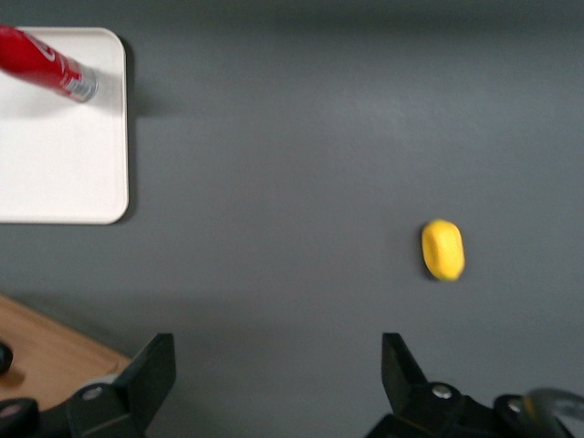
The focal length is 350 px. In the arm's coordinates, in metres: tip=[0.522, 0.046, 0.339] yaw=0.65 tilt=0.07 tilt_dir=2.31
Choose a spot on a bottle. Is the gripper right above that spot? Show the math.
Bottle: at (27, 58)
Spot straight below the gripper: (292, 242)
Gap right in the picture ≈ -0.277 m
Gap up in the picture ≈ 0.218 m
Picture right, in the arm's axes = (cos(yaw), sin(yaw)) = (cos(0.65), sin(0.65)) = (0.796, 0.605)
Picture up, in the arm's axes = (-sin(yaw), cos(yaw)) = (-0.605, 0.796)
Move = gap right * picture right + gap up * picture up = -0.277 * (0.796, 0.605) + 0.218 * (-0.605, 0.796) = (-0.352, 0.006) m
New position = tip + move = (0.522, 0.046) + (-0.352, 0.006) = (0.170, 0.052) m
Length of the move = sqrt((-0.352)^2 + 0.006^2) = 0.352 m
Lined up (within 0.02 m)? 0.352 >= 0.02, so no
